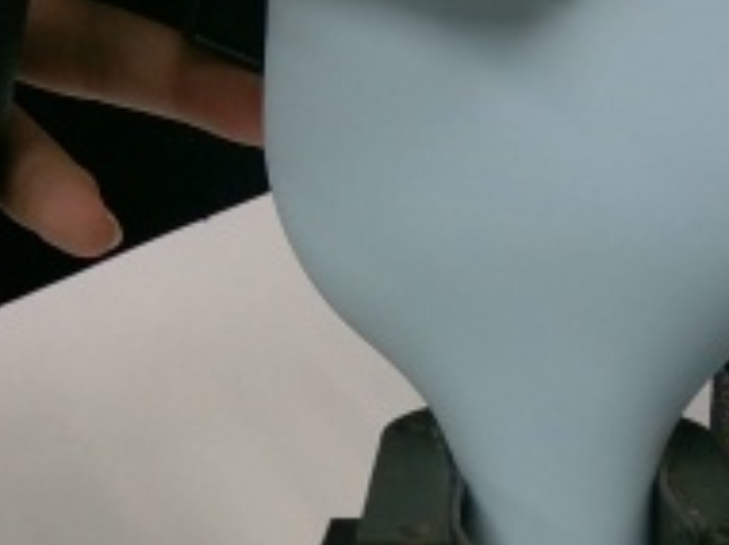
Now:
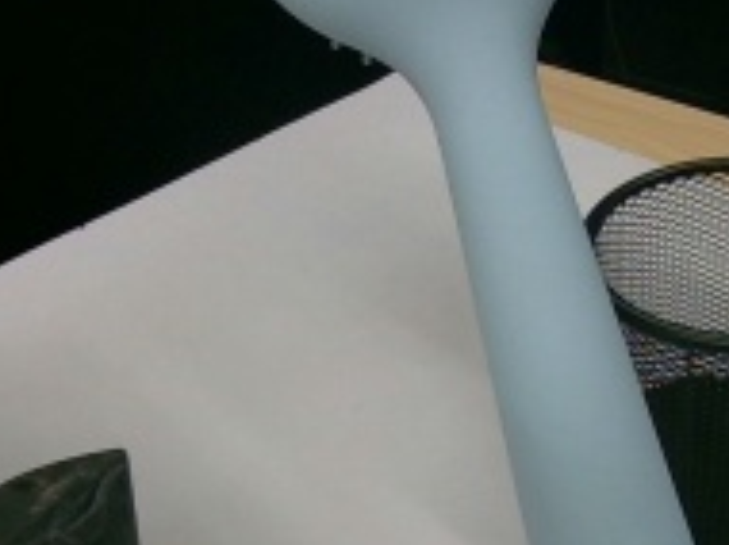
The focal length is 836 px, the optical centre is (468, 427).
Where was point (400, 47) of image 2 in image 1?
moved
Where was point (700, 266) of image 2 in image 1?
out of view
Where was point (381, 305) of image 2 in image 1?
hidden
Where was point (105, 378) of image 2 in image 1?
[215, 373]
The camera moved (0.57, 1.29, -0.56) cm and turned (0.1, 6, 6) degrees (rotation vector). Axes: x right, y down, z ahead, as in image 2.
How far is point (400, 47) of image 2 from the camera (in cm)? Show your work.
Same point in image 1: it moved, so can't triangulate
Depth by eye ≈ 15.3 cm
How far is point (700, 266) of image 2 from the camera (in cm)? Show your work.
Same point in image 1: out of view, so can't triangulate
Depth by eye ≈ 28.3 cm
